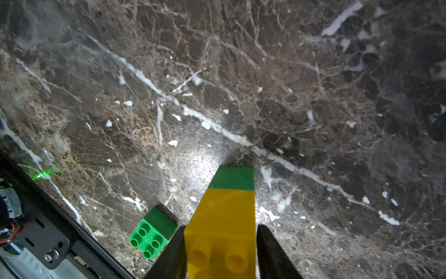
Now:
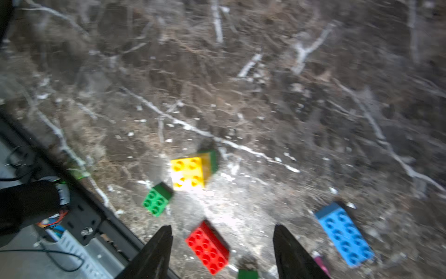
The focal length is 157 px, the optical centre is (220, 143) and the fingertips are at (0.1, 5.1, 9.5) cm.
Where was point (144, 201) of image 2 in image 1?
[132, 235]
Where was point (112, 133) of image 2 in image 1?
[78, 119]
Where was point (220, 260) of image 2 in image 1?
out of view
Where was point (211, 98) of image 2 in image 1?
[256, 75]
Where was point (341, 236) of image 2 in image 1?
out of view
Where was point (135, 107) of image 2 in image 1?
[114, 77]
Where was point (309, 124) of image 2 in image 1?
out of view
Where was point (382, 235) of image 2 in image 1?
out of view
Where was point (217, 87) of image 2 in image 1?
[272, 52]
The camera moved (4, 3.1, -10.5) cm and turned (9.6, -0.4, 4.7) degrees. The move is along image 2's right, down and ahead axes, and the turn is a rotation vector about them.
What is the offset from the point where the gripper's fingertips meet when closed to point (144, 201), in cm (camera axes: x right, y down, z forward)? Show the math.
Same point in image 1: (132, 235)
Lens distortion: small
Without the rotation = (132, 235) rotated by (-9.6, 0.4, -4.7) degrees = (132, 282)
Parallax in y = 282 − 201 = 81 px
Pixels from centre = 282 − 143 = 139 px
Depth = (focal length × move down − pixels from centre × move ahead) / parallax = (157 × 3.1 − 139 × (-10.5)) / 81 = (486.7 − (-1459.5)) / 81 = 1946.2 / 81 = 24.0 cm
Right of the camera ≈ -11.8 cm
Down from the camera ≈ 8.3 cm
From the fingertips = (right, down, depth) − fingertips = (-11.8, 8.3, 24.0) − (0.1, 5.1, 9.5) = (-11.9, 3.2, 14.5) cm
Would the fingertips close on that exact spot? no
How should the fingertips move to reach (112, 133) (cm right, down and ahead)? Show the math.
Same point in image 1: (78, 119)
Lens distortion: small
Without the rotation = (78, 119) rotated by (-9.6, 0.4, -4.7) degrees = (80, 157)
Parallax in x = 80 − 112 = -32 px
Pixels from centre = 80 − 220 = -140 px
Depth = (focal length × move right − pixels from centre × move ahead) / parallax = (157 × 4 − (-140) × (-10.5)) / (-32) = (628 − 1470) / (-32) = -842 / (-32) = 26.3 cm
Right of the camera ≈ -18.3 cm
Down from the camera ≈ -1.5 cm
From the fingertips = (right, down, depth) − fingertips = (-18.3, -1.5, 26.3) − (0.1, 5.1, 9.5) = (-18.4, -6.6, 16.8) cm
Would the fingertips close on that exact spot? no
